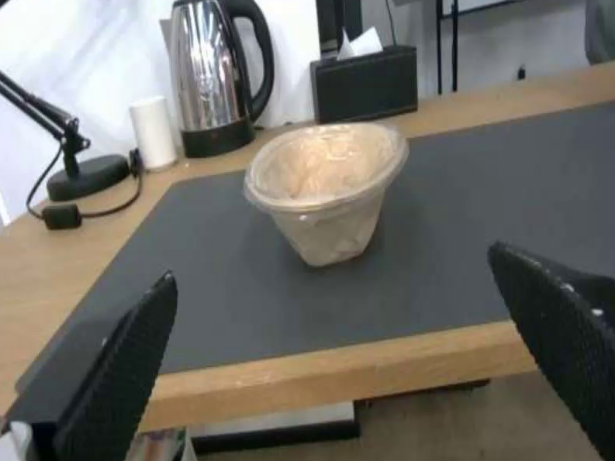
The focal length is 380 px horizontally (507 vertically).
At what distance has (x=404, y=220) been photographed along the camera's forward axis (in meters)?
0.373

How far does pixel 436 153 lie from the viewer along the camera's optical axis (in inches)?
20.64

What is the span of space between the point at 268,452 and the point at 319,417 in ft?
0.623

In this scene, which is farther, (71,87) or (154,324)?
(71,87)

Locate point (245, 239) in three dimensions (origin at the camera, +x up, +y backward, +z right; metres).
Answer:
(-0.007, -0.392, -0.065)

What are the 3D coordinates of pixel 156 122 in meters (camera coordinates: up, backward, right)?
(0.147, -0.679, -0.275)

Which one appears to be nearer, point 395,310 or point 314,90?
point 395,310

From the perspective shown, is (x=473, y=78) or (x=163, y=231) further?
(x=473, y=78)

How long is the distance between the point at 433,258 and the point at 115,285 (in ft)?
0.948

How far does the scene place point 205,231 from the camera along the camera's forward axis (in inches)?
16.67

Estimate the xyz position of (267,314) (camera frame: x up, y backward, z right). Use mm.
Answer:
(-47, -279, -30)

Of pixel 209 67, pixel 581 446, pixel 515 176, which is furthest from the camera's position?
pixel 581 446

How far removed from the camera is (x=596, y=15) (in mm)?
1056

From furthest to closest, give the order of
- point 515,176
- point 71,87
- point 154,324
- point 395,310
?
point 71,87 > point 515,176 > point 395,310 > point 154,324

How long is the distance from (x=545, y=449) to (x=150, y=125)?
124.5cm

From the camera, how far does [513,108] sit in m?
0.636

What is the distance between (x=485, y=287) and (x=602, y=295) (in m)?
0.194

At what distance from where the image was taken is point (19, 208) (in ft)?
3.048

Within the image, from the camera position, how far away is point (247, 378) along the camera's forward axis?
221 millimetres

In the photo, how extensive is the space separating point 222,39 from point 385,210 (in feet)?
1.463

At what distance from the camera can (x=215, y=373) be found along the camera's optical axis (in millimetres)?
229

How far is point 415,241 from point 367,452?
3.354ft

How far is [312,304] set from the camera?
28.0 cm
